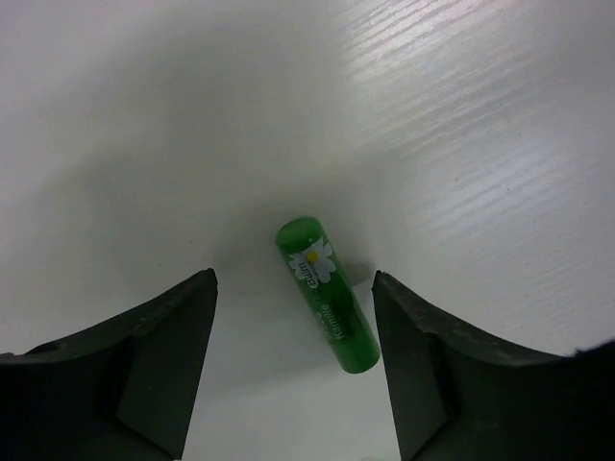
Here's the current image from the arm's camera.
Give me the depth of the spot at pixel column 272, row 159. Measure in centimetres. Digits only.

13.7

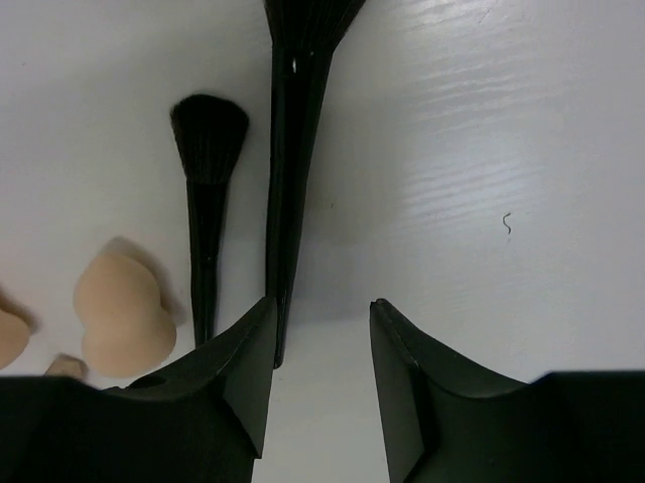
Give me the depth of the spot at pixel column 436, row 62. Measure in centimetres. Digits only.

13.0

